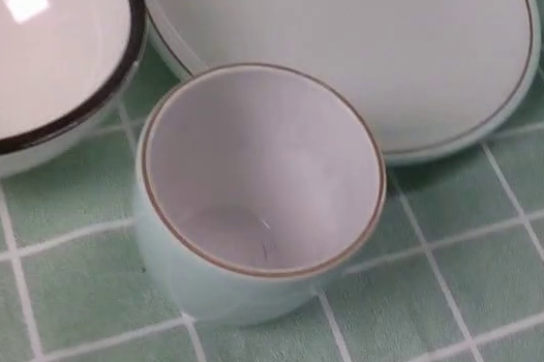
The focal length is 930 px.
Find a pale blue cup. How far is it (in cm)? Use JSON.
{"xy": [260, 174], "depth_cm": 32.2}
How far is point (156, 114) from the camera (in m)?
0.267
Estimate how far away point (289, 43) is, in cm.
38.6
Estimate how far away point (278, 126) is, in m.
0.306
